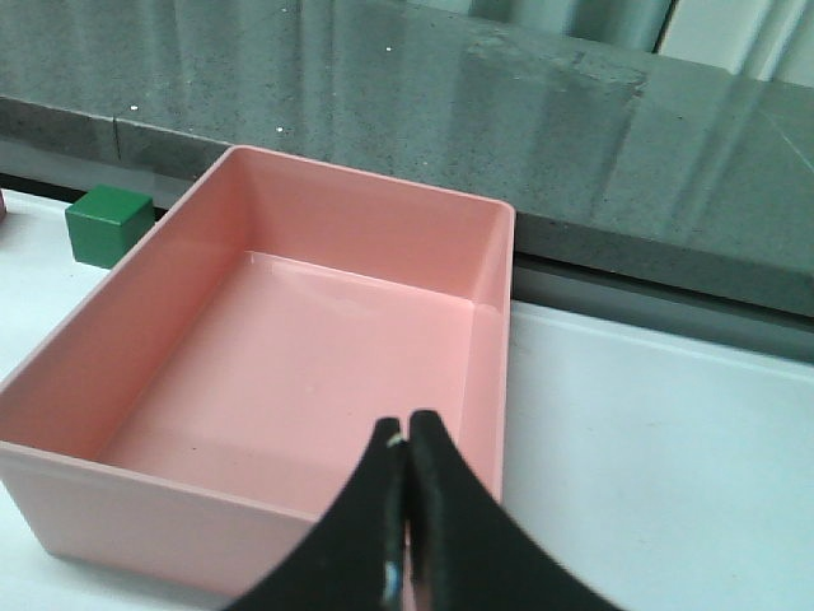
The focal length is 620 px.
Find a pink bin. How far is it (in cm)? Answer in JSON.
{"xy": [309, 299], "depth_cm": 52.8}
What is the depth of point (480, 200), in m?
0.511
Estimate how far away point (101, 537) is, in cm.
31.0
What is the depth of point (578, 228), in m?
0.526
